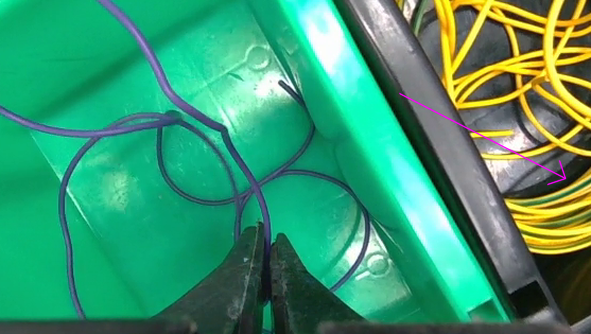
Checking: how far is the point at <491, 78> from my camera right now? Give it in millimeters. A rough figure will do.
173 millimeters
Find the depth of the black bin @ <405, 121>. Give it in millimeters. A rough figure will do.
102 millimeters
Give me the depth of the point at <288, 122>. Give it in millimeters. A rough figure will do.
175 millimeters
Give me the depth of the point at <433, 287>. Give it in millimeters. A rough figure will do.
115 millimeters
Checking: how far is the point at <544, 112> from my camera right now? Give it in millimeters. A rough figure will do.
174 millimeters
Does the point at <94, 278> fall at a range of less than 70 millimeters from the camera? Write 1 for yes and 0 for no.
0
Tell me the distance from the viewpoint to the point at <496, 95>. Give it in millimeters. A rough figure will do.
174 millimeters
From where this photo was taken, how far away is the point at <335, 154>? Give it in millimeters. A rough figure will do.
162 millimeters
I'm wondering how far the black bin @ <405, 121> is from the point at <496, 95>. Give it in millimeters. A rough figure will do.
89 millimeters
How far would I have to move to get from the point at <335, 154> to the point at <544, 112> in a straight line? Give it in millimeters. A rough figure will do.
81 millimeters
